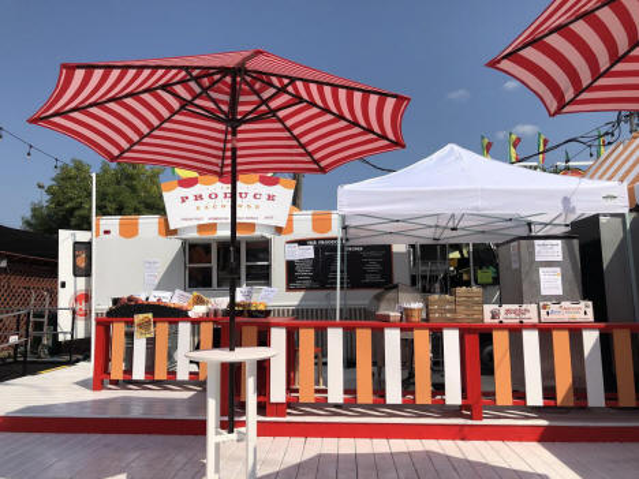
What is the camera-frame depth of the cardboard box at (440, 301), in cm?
382.4
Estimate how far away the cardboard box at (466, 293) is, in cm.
376.8
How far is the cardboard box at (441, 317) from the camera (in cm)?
380.5
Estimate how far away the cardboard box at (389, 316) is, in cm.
382.0
